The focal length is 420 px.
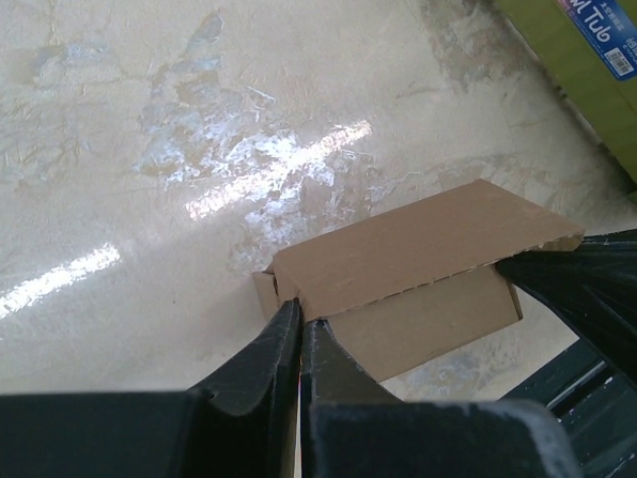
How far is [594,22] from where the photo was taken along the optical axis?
0.249 metres

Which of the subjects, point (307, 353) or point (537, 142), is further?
point (537, 142)

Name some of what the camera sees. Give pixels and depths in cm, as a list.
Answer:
- box (426, 267): 14.7 cm

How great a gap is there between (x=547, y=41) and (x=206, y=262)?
0.277 m

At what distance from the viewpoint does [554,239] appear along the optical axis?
15.0 cm

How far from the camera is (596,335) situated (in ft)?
0.571

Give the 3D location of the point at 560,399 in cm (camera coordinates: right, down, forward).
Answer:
(19.2, 12.7, 32.2)

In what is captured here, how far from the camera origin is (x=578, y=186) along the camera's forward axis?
0.333 meters

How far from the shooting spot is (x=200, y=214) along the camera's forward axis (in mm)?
267

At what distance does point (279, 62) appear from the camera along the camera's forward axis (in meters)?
0.282

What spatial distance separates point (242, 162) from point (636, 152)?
11.09 inches

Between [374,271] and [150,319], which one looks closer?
[374,271]

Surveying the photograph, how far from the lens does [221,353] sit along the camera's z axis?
0.873 ft

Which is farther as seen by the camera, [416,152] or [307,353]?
[416,152]

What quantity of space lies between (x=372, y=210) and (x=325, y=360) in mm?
209

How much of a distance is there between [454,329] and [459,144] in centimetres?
16.9

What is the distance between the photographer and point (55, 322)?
0.806 ft

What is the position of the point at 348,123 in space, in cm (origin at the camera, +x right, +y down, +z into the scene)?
(2.1, -8.1, 29.2)
